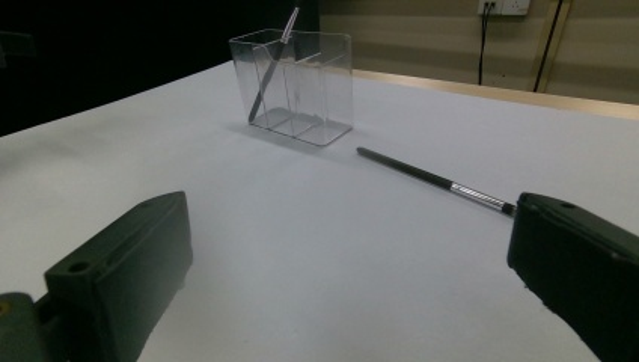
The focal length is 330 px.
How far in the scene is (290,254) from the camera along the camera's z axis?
22.6 cm

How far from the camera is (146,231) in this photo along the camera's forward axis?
6.9cm

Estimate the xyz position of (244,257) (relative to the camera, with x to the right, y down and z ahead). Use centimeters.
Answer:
(-5.2, 5.3, 22.7)

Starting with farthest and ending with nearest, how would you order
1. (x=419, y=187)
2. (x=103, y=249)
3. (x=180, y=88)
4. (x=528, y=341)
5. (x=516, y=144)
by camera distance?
(x=180, y=88) > (x=516, y=144) > (x=419, y=187) > (x=528, y=341) > (x=103, y=249)

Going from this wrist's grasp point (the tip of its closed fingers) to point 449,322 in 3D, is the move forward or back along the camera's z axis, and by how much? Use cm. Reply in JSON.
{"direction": "forward", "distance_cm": 6.1}

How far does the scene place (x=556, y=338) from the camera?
0.527 feet

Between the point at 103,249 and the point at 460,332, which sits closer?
the point at 103,249

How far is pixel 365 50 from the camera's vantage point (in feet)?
5.326

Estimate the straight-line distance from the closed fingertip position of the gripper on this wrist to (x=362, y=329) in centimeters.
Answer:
9.8

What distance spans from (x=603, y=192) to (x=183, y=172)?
0.363m

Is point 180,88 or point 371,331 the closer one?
point 371,331

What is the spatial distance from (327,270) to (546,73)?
1.441 meters

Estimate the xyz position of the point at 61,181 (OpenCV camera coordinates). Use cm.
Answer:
(-26.9, 0.2, 33.8)

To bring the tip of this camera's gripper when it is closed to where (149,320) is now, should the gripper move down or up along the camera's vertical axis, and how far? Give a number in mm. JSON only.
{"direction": "down", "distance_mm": 23}

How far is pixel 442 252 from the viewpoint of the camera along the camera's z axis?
0.700 feet

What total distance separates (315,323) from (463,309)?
8.2 cm

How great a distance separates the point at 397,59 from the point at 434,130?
4.363ft

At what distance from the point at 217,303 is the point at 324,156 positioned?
17.9 cm

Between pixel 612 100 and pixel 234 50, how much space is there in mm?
1427

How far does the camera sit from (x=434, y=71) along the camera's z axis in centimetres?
148.0

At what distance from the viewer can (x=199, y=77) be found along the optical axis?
0.617m

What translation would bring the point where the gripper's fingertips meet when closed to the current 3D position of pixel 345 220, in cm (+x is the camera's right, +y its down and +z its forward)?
(1.1, 2.4, 13.6)

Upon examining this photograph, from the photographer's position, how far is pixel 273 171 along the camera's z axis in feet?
1.037

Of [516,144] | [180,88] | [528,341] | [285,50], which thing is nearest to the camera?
[528,341]

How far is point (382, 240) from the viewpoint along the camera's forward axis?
0.748 feet

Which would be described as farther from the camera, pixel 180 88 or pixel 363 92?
pixel 180 88

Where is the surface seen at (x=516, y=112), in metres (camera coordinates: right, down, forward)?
(0.224, -0.077, 0.370)
